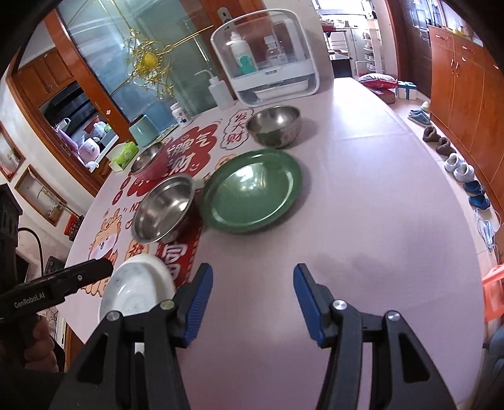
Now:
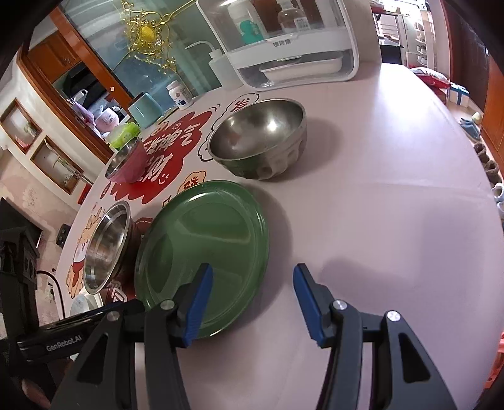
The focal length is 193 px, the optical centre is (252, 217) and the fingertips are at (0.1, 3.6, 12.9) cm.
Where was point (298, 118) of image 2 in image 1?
[296, 114]
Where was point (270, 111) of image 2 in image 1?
[279, 111]
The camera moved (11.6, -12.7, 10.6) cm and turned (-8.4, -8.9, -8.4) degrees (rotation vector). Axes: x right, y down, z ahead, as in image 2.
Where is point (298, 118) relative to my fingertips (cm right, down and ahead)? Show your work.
Match in image 1: (296, 114)
Lens distortion: too large to triangulate
Estimated depth ≈ 18.1 cm
Right of the camera ≈ 4.9 cm
Down from the camera ≈ -10.4 cm
From the fingertips = (right, down, depth) − fingertips = (4.9, -10.4, 18.1) − (0.1, 3.6, 12.9) = (4.8, -14.0, 5.2) cm
If I closed now, would that point be between the fingertips? no
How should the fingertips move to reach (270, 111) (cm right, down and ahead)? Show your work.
Match in image 1: (279, 111)
Lens distortion: too large to triangulate
Estimated depth ≈ 20.3 cm
Right of the camera ≈ 2.1 cm
Down from the camera ≈ -12.5 cm
From the fingertips = (right, down, depth) − fingertips = (2.1, -12.5, 20.3) − (0.1, 3.6, 12.9) = (2.0, -16.1, 7.4) cm
If I closed now, would that point be between the fingertips? no
